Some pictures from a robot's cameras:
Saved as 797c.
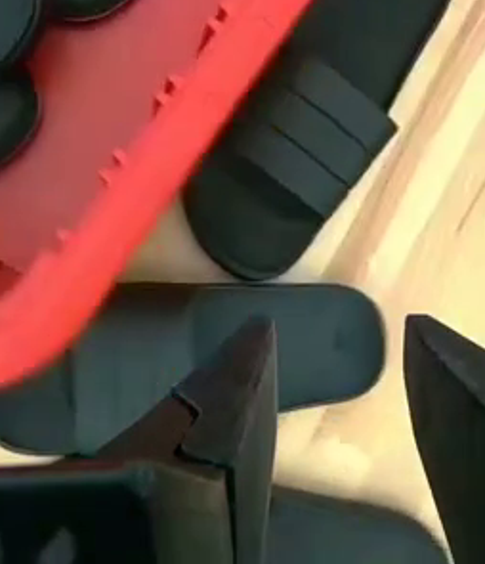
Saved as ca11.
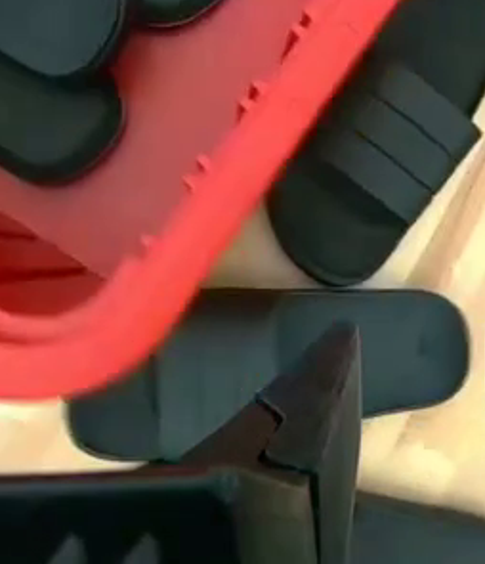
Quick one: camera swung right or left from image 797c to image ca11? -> left
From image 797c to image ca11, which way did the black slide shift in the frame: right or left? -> right
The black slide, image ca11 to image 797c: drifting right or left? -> left
